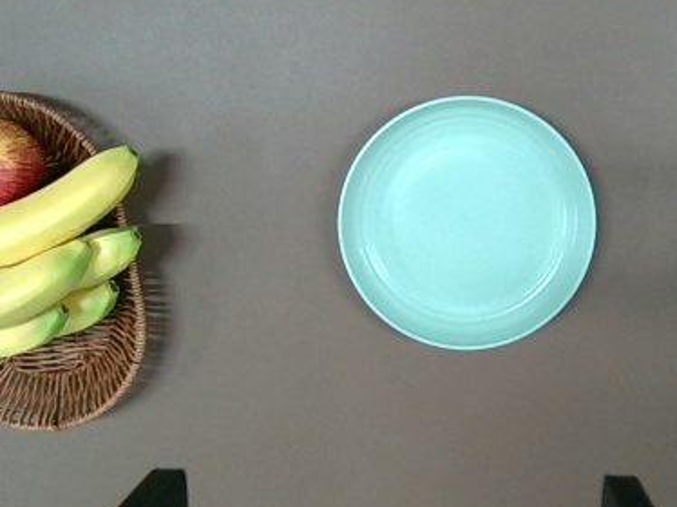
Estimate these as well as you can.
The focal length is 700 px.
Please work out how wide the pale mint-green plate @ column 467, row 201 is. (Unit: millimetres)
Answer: 198 mm
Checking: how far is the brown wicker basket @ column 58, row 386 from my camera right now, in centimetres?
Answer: 59.3 cm
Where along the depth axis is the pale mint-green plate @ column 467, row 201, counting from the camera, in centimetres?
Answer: 55.8 cm
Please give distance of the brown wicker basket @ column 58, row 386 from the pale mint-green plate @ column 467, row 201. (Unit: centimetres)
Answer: 38.1 cm
